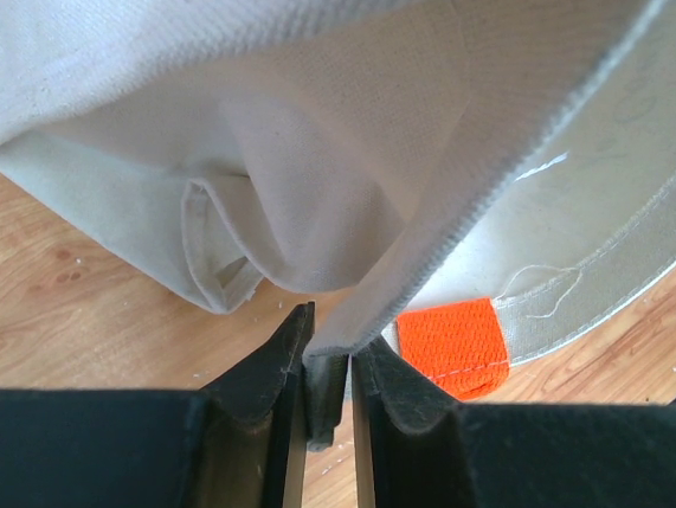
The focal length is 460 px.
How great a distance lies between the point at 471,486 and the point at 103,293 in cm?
21.8

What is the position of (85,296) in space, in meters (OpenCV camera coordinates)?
(-0.117, 0.020, 0.211)

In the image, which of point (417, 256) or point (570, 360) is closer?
point (417, 256)

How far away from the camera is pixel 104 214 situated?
215mm

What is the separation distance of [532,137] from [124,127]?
6.90 inches

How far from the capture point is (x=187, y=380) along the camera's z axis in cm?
22.4

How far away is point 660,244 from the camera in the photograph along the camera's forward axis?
0.216m

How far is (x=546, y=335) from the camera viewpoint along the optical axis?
239 millimetres

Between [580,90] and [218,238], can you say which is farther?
[218,238]

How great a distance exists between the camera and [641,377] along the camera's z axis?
13.09 inches

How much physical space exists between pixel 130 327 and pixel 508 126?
0.201m

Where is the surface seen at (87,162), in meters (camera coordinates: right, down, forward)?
(-0.116, -0.042, 0.212)

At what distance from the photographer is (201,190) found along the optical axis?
221 millimetres

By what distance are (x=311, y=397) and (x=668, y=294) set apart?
34.9 cm

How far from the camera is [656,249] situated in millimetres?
217

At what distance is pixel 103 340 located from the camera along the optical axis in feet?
0.697

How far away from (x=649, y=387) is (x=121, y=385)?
353 mm

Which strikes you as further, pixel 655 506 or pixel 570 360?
pixel 570 360

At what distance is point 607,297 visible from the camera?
0.229 metres

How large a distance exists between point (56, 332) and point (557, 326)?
0.244 metres

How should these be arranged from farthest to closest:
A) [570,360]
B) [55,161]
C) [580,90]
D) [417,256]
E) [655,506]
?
[570,360], [55,161], [417,256], [580,90], [655,506]

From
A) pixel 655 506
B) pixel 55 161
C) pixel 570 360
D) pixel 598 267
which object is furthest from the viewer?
pixel 570 360

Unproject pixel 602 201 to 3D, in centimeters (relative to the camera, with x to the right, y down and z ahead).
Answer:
(12.5, -2.5, 22.0)
